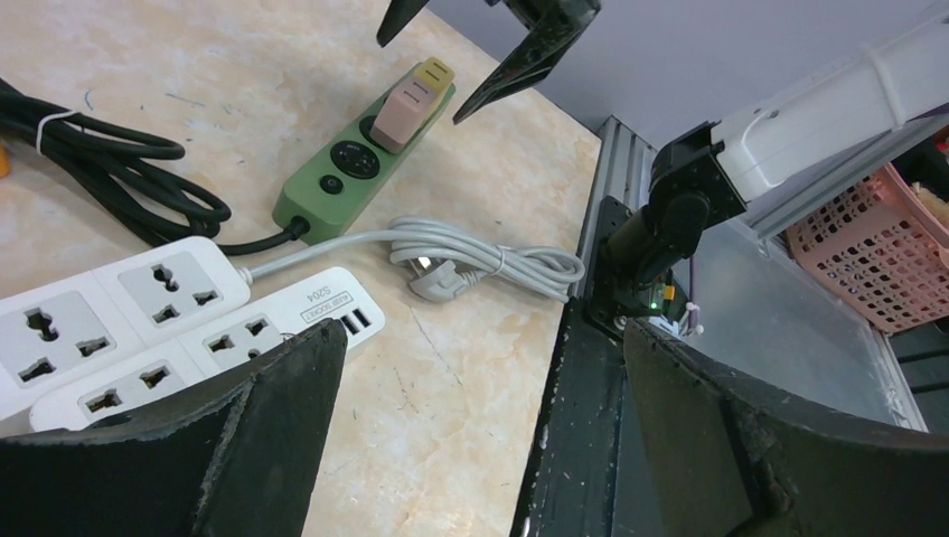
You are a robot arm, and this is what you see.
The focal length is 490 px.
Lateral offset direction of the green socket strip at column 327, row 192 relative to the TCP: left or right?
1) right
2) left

2

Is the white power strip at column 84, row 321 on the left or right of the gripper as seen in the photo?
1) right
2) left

2

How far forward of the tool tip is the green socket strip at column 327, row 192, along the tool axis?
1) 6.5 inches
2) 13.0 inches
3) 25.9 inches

1

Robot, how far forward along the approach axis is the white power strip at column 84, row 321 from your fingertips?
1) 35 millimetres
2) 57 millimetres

1

